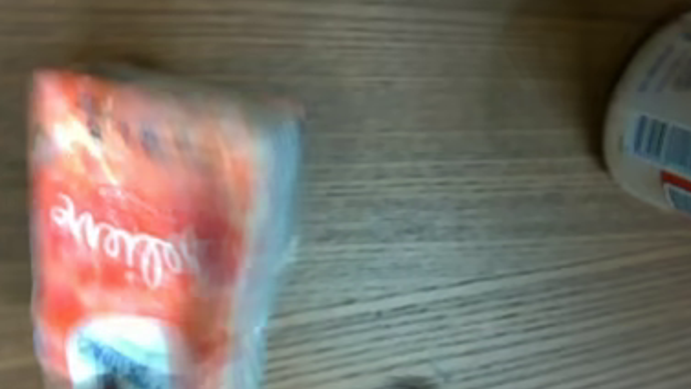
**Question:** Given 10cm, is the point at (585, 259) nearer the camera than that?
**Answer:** No

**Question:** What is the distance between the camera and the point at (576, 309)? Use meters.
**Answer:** The camera is 0.247m from the point at (576, 309).

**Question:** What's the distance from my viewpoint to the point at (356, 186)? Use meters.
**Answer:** Estimated at 0.178m.

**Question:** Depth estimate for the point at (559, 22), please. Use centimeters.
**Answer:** The point at (559, 22) sits about 18.7cm away.

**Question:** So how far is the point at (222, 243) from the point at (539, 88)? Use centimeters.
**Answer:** Roughly 13.7cm in a straight line.

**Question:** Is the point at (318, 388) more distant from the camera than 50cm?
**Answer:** No

